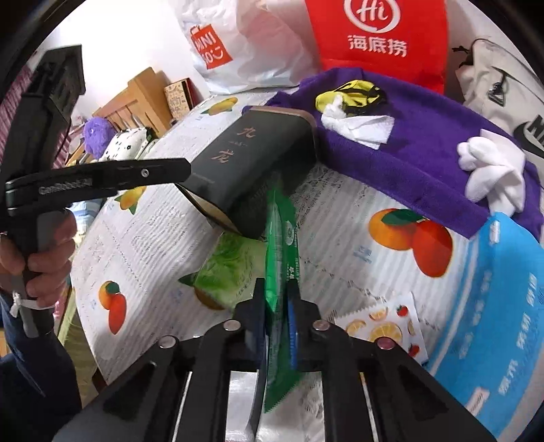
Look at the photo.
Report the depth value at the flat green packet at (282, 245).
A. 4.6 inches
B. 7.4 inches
A
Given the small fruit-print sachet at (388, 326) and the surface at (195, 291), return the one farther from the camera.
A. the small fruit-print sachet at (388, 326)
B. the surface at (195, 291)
B
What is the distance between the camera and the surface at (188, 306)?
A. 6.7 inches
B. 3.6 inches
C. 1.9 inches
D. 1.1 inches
A
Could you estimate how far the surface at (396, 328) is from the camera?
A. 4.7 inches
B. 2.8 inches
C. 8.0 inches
A
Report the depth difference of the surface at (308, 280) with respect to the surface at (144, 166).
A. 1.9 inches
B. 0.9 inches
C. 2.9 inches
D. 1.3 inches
A
